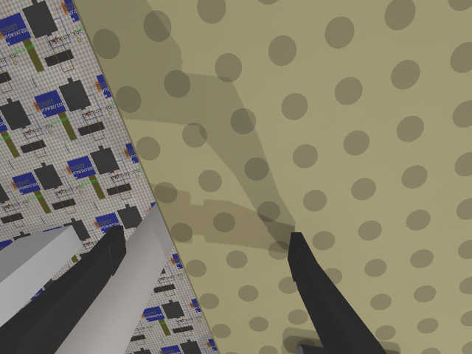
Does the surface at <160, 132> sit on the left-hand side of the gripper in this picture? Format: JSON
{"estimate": true}
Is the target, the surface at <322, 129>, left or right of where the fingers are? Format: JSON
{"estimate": "right"}
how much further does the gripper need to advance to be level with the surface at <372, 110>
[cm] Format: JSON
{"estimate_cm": 0.7}
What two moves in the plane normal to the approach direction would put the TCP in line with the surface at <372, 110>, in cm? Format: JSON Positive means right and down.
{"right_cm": 7.6, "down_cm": -6.6}
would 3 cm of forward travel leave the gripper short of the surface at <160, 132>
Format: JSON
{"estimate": false}
